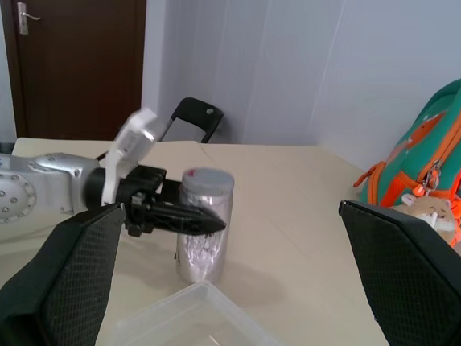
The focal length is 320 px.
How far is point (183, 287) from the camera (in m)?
0.328
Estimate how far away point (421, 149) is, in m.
0.457
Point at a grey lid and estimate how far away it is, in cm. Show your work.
Location: (207, 181)
Edges: (182, 179), (234, 183)
Span in pixels = √((234 - 182)² + (183 - 179)²) = 52 px
Actual span ≈ 5.2 cm
Depth = focal length · actual span / span in pixels = 320 · 5.2 / 52 = 32.0 cm
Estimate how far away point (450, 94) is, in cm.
52.8
